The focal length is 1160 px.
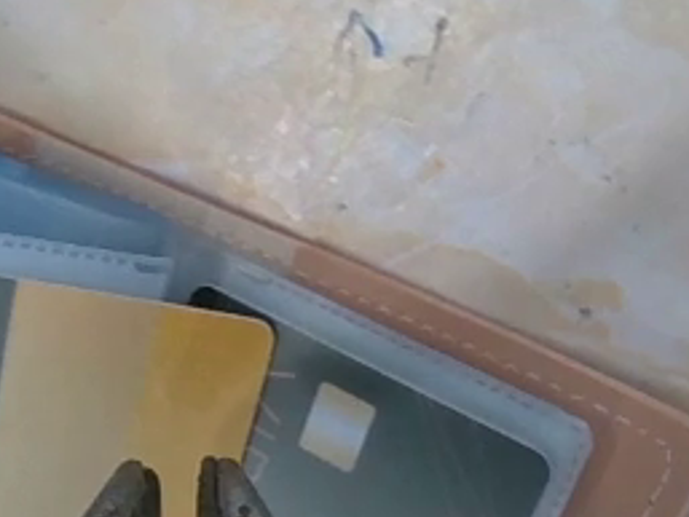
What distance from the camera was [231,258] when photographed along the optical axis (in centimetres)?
16.4

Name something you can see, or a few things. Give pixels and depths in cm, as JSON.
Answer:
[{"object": "card holder", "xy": [615, 475], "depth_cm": 15.5}]

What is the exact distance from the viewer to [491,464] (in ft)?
0.518

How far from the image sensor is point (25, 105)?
6.65 inches

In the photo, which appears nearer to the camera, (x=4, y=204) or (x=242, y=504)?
(x=242, y=504)

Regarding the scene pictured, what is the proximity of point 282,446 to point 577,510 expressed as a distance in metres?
0.041

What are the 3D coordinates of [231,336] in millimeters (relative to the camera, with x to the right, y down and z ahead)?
(-16, 11, 159)

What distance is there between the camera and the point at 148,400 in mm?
156

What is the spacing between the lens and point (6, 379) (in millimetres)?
149

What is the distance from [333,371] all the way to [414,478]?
1.9cm

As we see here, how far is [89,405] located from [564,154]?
0.069 m

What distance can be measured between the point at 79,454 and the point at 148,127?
0.154 ft

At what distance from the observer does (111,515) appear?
116 mm

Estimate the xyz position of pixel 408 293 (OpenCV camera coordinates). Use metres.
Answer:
(0.008, 0.005, 0.158)

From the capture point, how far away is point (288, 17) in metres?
0.153

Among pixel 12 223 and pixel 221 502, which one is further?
pixel 12 223

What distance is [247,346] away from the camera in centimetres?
16.0
